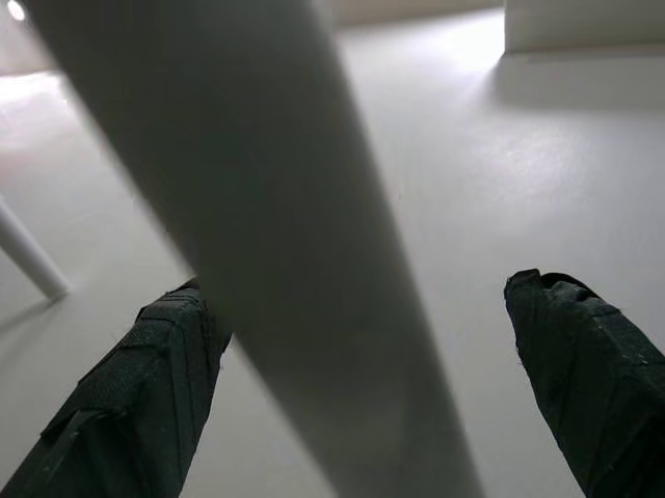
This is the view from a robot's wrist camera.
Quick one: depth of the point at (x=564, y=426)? That's 8.0 centimetres.
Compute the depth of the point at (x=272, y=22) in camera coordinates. The camera is 7.0 centimetres from the point at (x=272, y=22).
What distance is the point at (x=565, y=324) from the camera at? Approximately 7.9 centimetres.
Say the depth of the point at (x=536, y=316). 8.5 centimetres or so.
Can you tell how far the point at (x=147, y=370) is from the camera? About 6.6 centimetres.
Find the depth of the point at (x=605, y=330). 7.1 centimetres or so.
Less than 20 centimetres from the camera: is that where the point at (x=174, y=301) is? Yep.
